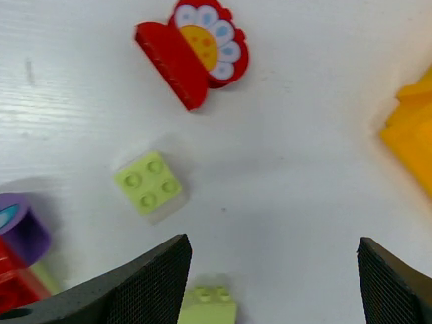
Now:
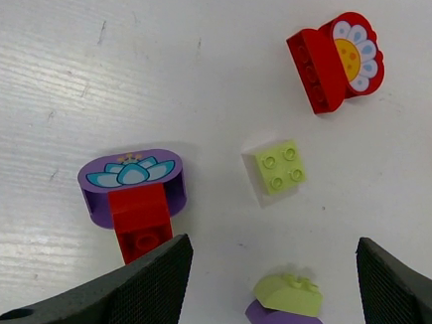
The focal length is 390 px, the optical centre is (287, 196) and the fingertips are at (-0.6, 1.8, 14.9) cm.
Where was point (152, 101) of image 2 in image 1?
out of view
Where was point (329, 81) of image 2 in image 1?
[184, 76]
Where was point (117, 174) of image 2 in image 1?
out of view
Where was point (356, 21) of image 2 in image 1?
[200, 2]
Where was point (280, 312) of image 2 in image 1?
out of view
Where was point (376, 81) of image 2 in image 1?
[242, 63]
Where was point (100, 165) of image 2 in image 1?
out of view
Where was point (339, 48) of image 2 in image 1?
[187, 36]
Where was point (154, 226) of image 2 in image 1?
[4, 282]
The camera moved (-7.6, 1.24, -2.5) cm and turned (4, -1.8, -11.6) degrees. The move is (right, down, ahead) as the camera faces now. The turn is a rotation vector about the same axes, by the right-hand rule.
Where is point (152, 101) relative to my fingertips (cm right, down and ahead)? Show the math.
In image 1: out of view, so can't triangulate
Depth by eye ≈ 27.7 cm
Right of the camera = (x − centre x) × depth / focal length = (152 − 287) × 27.7 / 390 = -9.6 cm
Down from the camera = (y − centre y) × depth / focal length = (101 − 196) × 27.7 / 390 = -6.7 cm
From the fingertips = (right, down, depth) − fingertips = (-9.6, -6.7, 27.7) − (-0.6, 1.8, 14.9) = (-9.0, -8.5, 12.8) cm
Between the fingers? no
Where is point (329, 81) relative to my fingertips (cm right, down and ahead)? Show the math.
In image 1: (184, 76)
Lens distortion: small
Corrected for the turn = (184, 76) rotated by (-4, 1.8, 11.6) degrees = (222, 89)
Shift in x = 222 − 329 = -107 px
Pixels from centre = 222 − 287 = -65 px
Depth = (focal length × move right − pixels from centre × move ahead) / shift = (390 × (-7.6) − (-65) × (-2.5)) / (-107) = (-2964 − 162.5) / (-107) = -3126.5 / (-107) = 29.2 cm
Right of the camera = (x − centre x) × depth / focal length = (329 − 287) × 29.2 / 390 = 3.1 cm
Down from the camera = (y − centre y) × depth / focal length = (81 − 196) × 29.2 / 390 = -8.6 cm
From the fingertips = (right, down, depth) − fingertips = (3.1, -8.6, 29.2) − (-0.6, 1.8, 14.9) = (3.7, -10.4, 14.3) cm
Between the fingers? no
